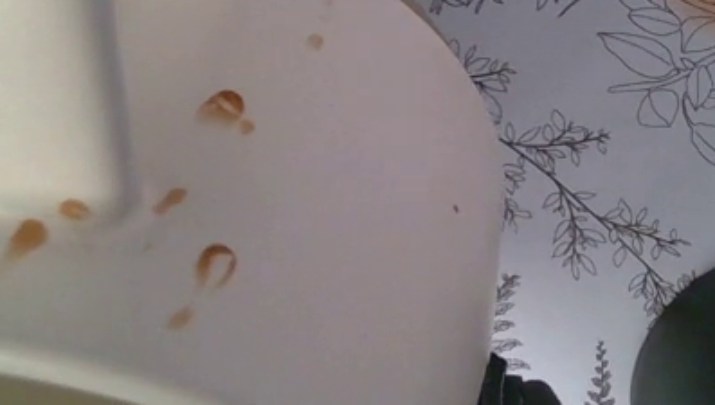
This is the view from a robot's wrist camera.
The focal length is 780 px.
Operator: Camera-to-off-white ceramic mug at (130, 256) range?
Robot: 65mm
Operator: Tell me the distance from the viewpoint to the spot at pixel (389, 234).
Robot: 82mm
Operator: Are the camera and the spot at pixel (676, 391) less than 320mm apart? Return a boolean.
Robot: True
